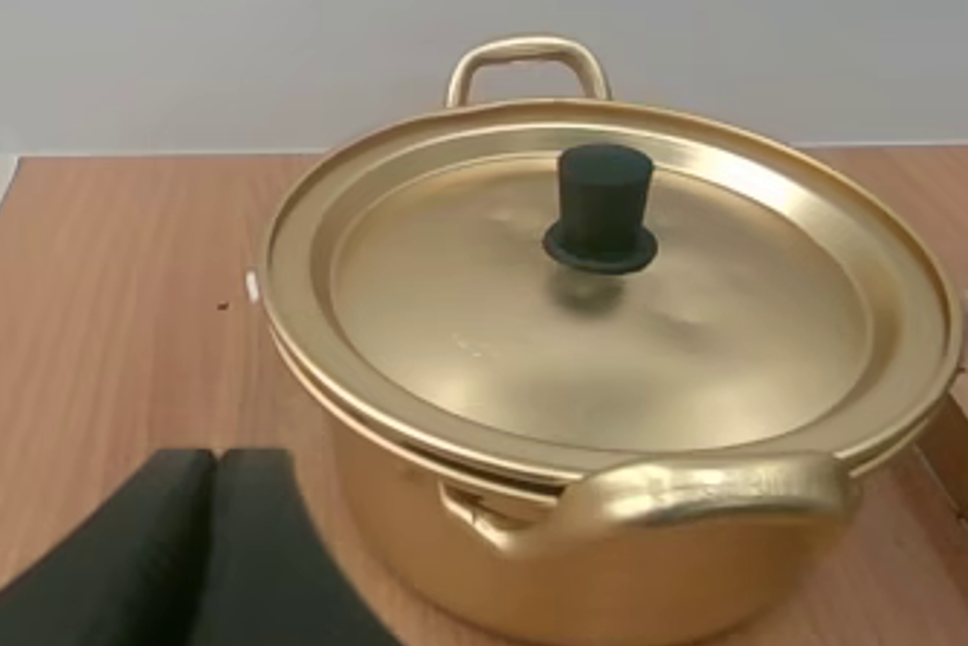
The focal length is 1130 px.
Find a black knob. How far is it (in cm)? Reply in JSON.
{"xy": [601, 233], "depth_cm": 27.4}
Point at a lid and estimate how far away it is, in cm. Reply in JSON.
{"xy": [543, 305], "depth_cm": 26.4}
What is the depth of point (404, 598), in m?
0.284
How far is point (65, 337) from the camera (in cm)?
38.1
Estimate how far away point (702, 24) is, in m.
0.470
